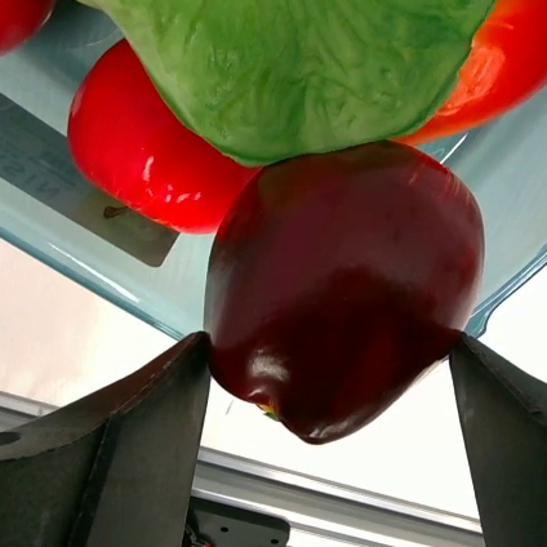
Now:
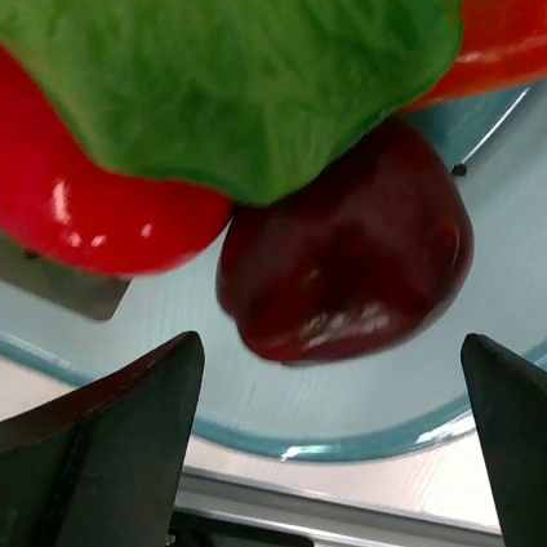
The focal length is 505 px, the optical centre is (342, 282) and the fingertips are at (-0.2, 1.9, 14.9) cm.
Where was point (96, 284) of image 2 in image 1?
[149, 240]
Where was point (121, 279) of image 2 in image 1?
[172, 235]
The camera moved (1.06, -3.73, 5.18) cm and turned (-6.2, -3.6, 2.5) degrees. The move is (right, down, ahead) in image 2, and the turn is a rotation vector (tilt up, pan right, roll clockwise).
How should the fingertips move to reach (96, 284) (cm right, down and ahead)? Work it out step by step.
In image 1: (149, 240)
Lens distortion: small
With the camera's turn undone = (149, 240) rotated by (6.2, 3.6, -2.5) degrees = (179, 194)
Parallax in y = 194 - 284 = -90 px
Pixels from centre = 194 - 282 = -88 px
Depth = (focal length * move down - pixels from centre * move ahead) / parallax = (505 * (-3.73) - (-88) * 5.18) / (-90) = (-1883.65 - (-455.84)) / (-90) = -1427.81 / (-90) = 15.9 cm
Right of the camera = (x - centre x) * depth / focal length = (96 - 342) * 15.9 / 505 = -7.7 cm
Down from the camera = (y - centre y) * depth / focal length = (284 - 282) * 15.9 / 505 = 0.1 cm
Offset = (right, down, depth) - fingertips = (-7.7, 0.1, 15.9) - (-0.2, 1.9, 14.9) = (-7.5, -1.8, 1.0) cm
Between the fingers? no
